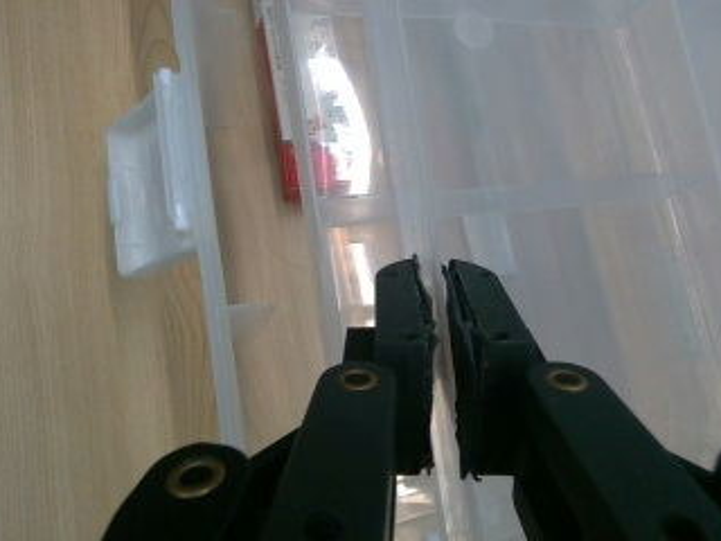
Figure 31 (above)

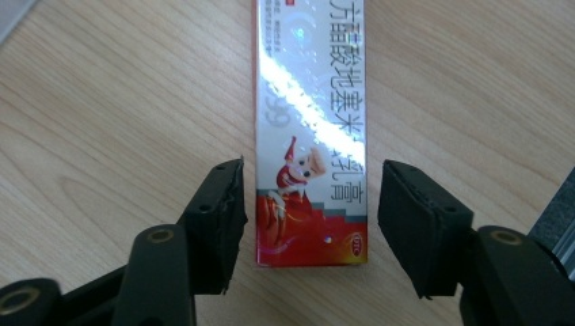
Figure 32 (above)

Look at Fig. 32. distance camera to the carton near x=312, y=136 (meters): 0.091
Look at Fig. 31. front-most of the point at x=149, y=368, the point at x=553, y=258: point at x=553, y=258
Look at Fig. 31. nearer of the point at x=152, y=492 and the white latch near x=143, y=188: point at x=152, y=492
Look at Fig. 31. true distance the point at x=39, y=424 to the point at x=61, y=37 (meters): 0.204
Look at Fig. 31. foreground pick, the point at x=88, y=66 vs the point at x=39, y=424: point at x=39, y=424
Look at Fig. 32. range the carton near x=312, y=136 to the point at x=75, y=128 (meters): 0.108
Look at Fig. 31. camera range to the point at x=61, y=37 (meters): 0.276
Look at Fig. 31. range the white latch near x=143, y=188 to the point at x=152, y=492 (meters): 0.177
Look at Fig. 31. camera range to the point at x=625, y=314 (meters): 0.193
